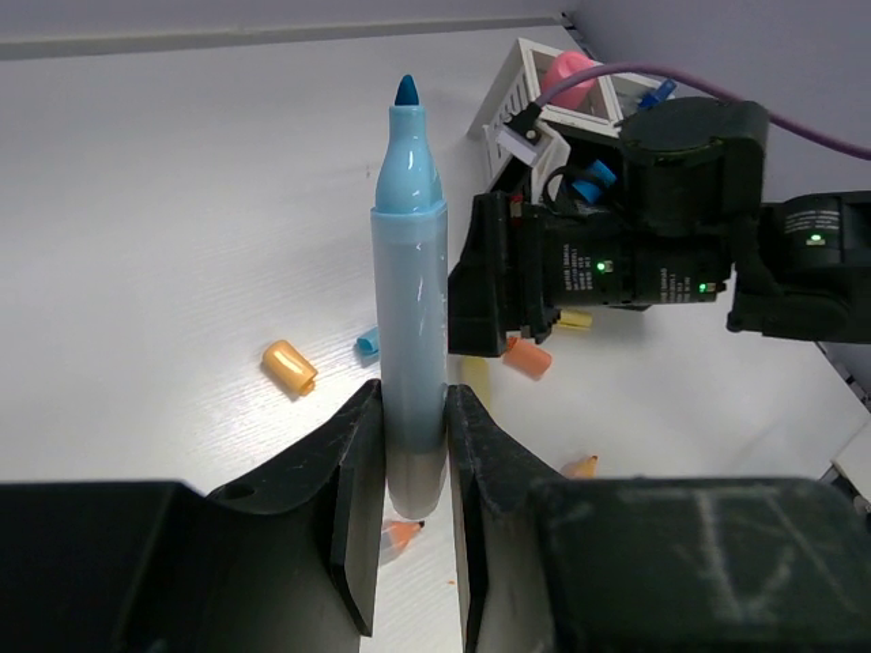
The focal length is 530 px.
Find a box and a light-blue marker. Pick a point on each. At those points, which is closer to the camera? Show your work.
Box: at (517, 71), depth ~ 52.9 cm
Light-blue marker: at (410, 272), depth ~ 11.6 cm
Compare the depths: 11.6 < 52.9
Closer: light-blue marker
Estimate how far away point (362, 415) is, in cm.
11.4
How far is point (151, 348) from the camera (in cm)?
38.9
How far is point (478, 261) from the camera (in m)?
0.332
